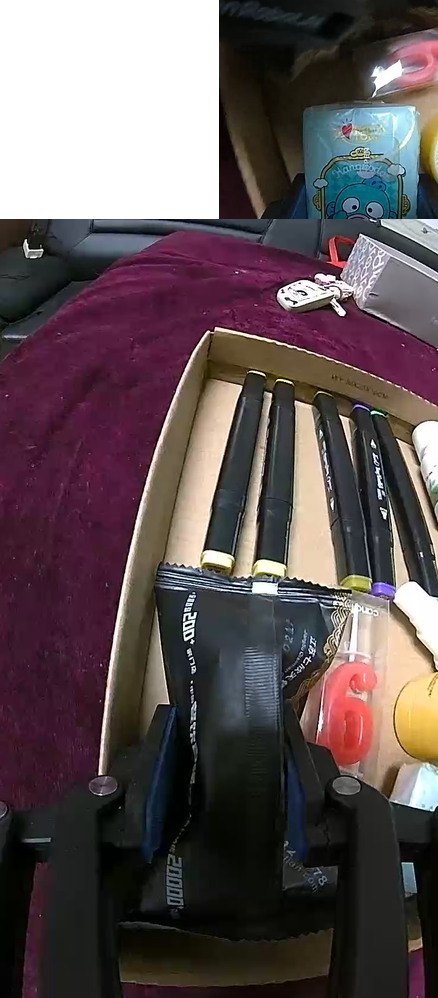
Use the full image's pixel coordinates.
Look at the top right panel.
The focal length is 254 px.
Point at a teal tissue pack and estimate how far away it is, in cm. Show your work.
Position in the image: (360, 188)
Opposite edges: (305, 185), (418, 186)
Apparent size = sqrt((418 - 305)^2 + (186 - 185)^2) = 113 px
Physical size: about 5.0 cm
Depth = focal length * physical size / apparent size = 254 * 5.0 / 113 = 11.2 cm
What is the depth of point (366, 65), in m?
0.129
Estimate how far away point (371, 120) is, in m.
0.109
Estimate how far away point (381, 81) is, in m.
0.128
